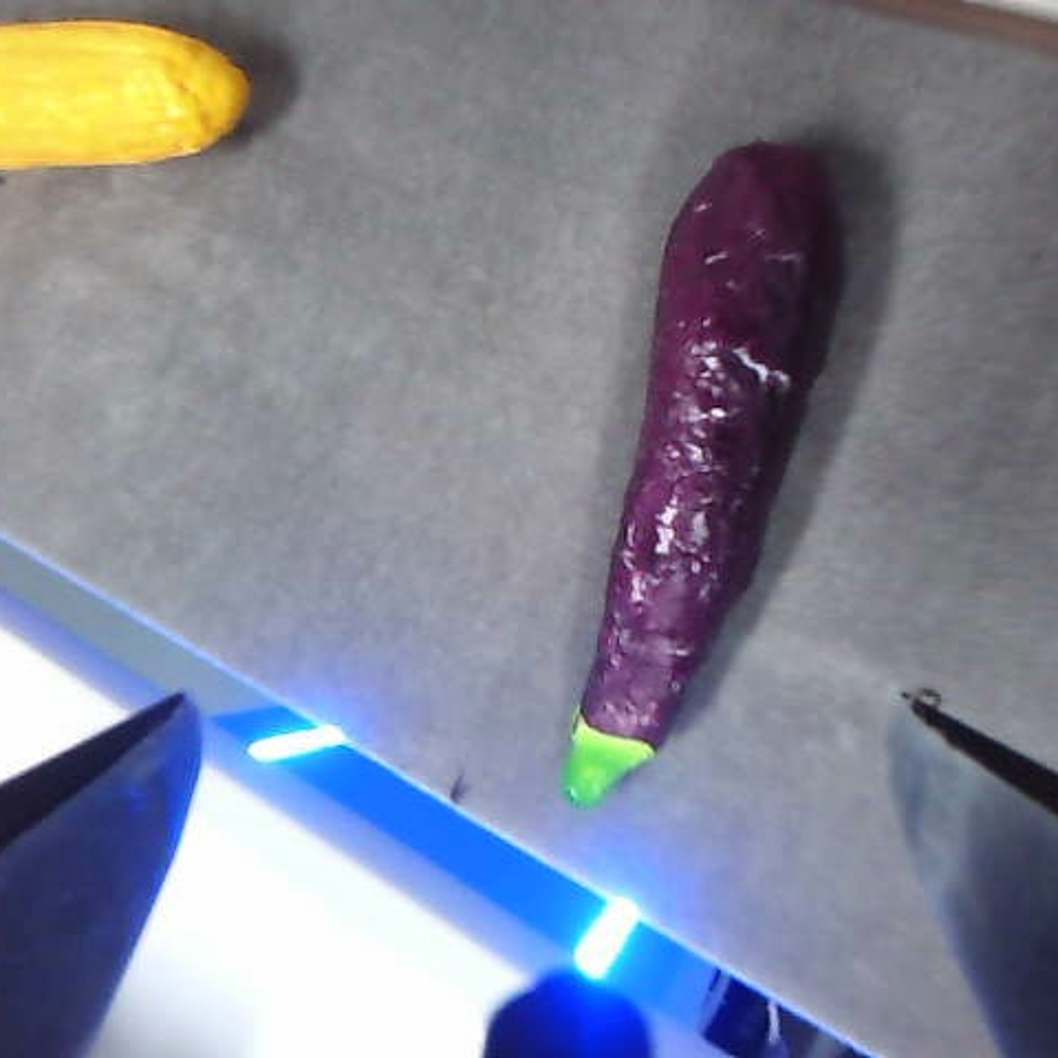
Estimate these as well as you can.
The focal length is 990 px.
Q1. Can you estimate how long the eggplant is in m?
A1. 0.145 m

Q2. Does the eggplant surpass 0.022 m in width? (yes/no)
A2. yes

